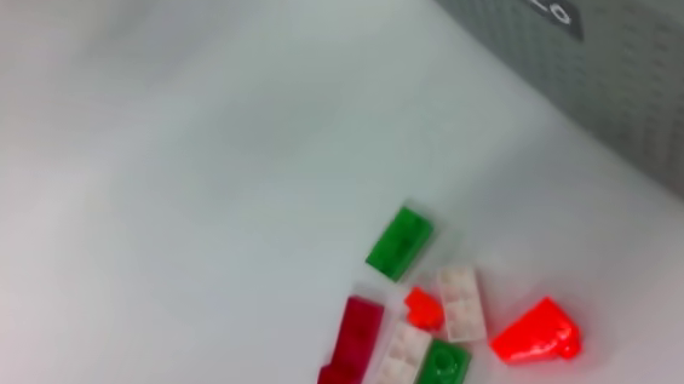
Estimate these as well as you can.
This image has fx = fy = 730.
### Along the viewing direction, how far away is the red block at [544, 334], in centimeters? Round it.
about 29 centimeters

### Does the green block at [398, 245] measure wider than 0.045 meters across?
no

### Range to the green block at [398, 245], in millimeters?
about 334 millimeters

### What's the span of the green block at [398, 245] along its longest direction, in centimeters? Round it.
about 3 centimeters

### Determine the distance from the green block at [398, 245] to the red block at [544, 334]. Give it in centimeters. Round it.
about 7 centimeters

